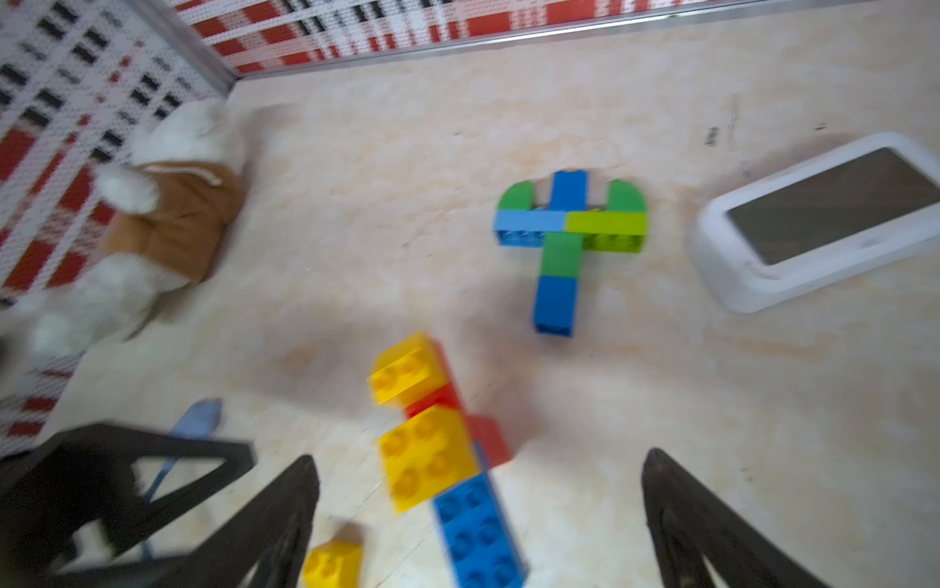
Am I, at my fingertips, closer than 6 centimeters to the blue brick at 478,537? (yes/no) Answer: no
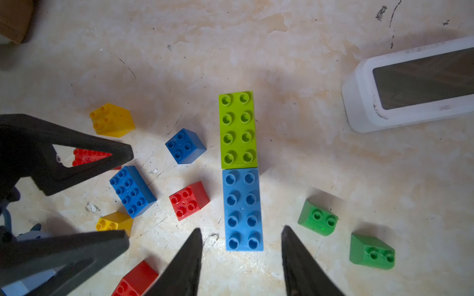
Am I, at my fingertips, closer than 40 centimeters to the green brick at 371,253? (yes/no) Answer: yes
